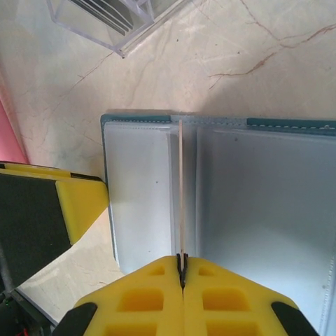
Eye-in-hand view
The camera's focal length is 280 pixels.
Q1. Using depth, how far is the table near (294,56) from pixel (236,160)? In centimeters, please.
A1. 4.5 cm

Q2. What's the distance to the open card holder near (273,210) from the camera position? In centimeters, please.
A2. 10.8 cm

Q3. Give the depth of pixel (284,102) relative to the camera. In centimeters, please.
A3. 10.1 cm

Q4. Pixel (147,168) and the open card holder near (273,210): distance? In centimeters, please.
A4. 7.1 cm

